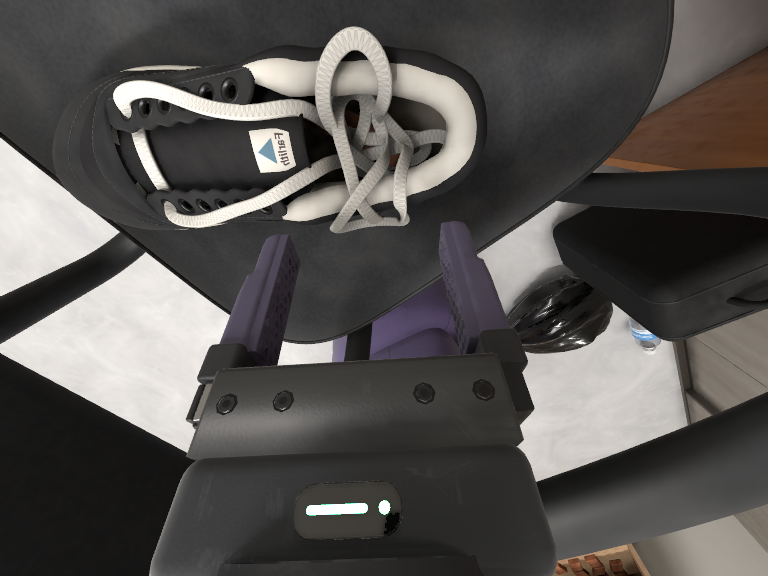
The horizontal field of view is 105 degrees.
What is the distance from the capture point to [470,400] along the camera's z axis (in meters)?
0.063

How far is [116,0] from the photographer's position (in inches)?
7.29

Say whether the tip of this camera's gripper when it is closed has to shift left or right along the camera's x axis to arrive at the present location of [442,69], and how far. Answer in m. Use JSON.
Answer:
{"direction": "right", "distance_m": 0.033}

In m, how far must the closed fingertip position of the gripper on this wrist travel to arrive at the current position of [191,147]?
0.117

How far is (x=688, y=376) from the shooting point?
38.28 inches

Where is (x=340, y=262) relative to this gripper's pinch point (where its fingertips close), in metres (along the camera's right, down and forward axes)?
(-0.033, -0.004, 0.143)

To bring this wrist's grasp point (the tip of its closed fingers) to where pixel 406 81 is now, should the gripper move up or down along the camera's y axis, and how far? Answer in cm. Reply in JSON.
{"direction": "up", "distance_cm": 7.3}

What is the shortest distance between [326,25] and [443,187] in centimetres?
14.3

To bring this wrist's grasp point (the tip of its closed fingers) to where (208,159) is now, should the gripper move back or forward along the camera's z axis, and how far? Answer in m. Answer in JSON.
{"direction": "forward", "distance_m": 0.032}

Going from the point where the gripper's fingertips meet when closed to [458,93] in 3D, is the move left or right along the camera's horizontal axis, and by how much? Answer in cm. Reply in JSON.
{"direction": "right", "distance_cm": 4.0}

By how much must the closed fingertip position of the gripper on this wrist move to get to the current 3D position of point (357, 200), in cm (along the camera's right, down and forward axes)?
(-0.7, -2.7, 2.7)

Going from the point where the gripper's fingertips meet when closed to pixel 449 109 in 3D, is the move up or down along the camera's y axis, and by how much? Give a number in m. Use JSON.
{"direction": "up", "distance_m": 0.060}

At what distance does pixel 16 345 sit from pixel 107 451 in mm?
1192

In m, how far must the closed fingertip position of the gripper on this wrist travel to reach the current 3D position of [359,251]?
0.139

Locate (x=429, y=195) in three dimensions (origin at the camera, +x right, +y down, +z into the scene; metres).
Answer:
(0.024, -0.049, 0.158)

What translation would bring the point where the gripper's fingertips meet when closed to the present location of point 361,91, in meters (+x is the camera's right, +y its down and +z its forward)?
(-0.003, -0.074, 0.012)

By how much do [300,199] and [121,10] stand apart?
0.181m

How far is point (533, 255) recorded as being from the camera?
76.5 centimetres

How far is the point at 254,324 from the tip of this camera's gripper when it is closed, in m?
0.058

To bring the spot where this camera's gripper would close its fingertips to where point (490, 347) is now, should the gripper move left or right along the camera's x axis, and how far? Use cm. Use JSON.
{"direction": "right", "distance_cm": 3.7}
